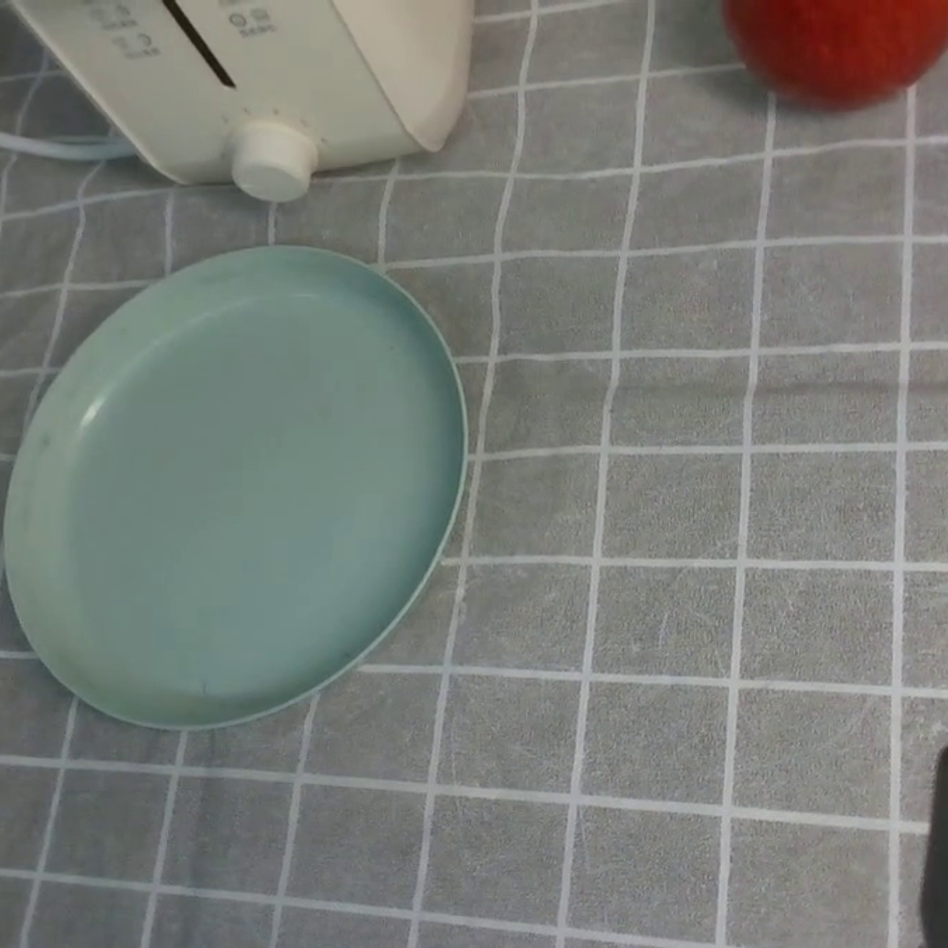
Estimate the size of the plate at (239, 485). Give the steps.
True size ≈ 18.9 cm
Edges: (71, 692), (397, 284)
Size in pixels = √((397 − 71)² + (692 − 284)²) = 522 px
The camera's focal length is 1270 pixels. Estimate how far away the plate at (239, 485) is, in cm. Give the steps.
Distance = focal length × true size / size in pixels = 1270 × 18.9 / 522 = 46.0 cm
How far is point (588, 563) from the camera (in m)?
0.426
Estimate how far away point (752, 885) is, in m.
0.375
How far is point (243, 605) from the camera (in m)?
0.461
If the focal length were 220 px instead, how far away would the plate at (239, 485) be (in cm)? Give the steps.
Distance = focal length × true size / size in pixels = 220 × 18.9 / 522 = 8.0 cm
